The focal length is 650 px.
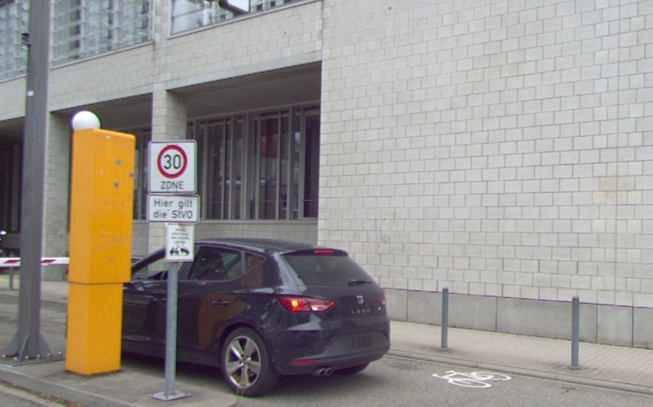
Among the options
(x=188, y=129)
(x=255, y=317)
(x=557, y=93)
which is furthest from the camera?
(x=188, y=129)

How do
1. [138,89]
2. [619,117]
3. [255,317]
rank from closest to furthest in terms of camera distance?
[255,317] → [619,117] → [138,89]

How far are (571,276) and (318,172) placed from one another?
5192 mm

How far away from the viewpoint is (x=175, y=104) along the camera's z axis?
16.2m

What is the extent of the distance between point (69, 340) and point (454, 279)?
6.34 m

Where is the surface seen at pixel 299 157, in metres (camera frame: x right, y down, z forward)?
(-0.69, -1.16, 17.16)

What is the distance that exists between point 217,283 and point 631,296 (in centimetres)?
592

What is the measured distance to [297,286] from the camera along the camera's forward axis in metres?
5.99

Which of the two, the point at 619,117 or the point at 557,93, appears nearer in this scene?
the point at 619,117

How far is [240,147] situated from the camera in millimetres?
18562

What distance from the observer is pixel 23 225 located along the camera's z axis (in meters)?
6.92

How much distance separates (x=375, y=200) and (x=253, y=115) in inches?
299

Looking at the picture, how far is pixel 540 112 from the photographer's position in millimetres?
9869

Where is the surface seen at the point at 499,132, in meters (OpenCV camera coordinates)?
(2.78, -1.09, 10.32)

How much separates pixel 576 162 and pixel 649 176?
41.1 inches

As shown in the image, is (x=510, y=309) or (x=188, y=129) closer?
(x=510, y=309)

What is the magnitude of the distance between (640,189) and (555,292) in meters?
1.91

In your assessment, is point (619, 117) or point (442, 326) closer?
point (619, 117)

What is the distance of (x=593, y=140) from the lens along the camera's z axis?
9.34 meters

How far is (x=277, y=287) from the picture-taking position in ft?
19.8

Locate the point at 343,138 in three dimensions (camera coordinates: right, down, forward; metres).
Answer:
(0.33, -1.18, 12.36)

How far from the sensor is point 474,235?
34.5 feet

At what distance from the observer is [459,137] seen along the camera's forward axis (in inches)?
423
